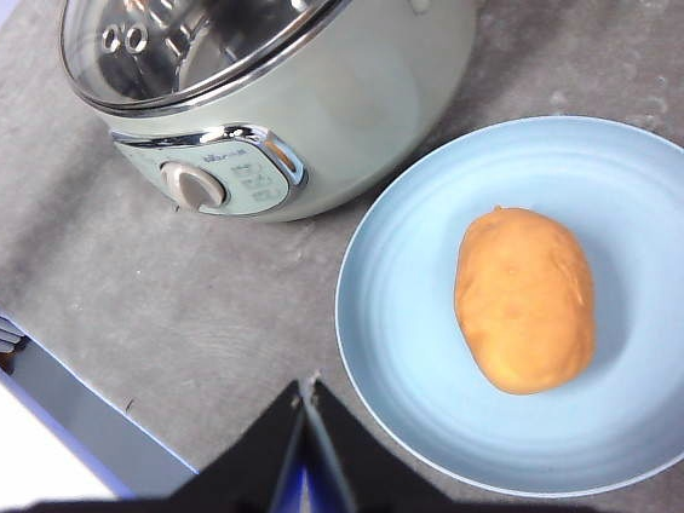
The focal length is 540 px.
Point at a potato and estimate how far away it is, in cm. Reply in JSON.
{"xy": [526, 299], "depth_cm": 23.7}
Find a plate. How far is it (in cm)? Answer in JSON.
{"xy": [406, 315], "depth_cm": 31.7}
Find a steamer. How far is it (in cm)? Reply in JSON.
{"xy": [321, 109], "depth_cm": 28.0}
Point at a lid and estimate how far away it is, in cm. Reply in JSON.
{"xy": [189, 41], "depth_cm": 40.6}
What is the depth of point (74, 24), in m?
0.36
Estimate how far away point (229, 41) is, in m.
0.42
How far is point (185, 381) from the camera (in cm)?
37.5
